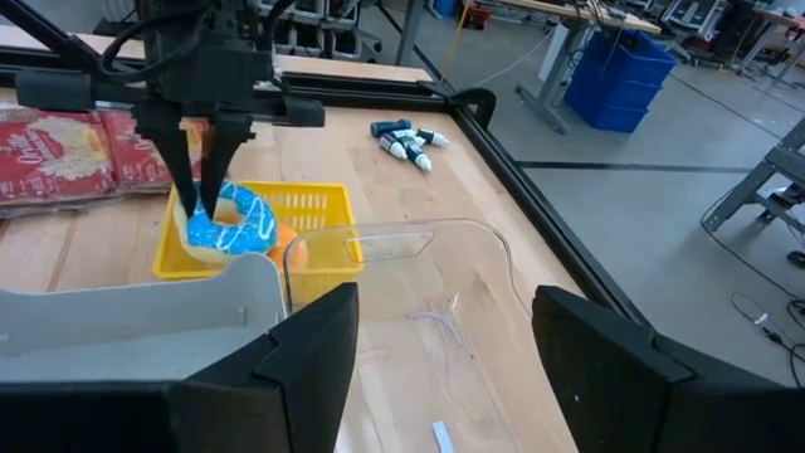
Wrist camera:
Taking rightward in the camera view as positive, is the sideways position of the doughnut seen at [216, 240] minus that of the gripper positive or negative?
negative
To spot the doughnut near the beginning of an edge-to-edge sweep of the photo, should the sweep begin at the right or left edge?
left
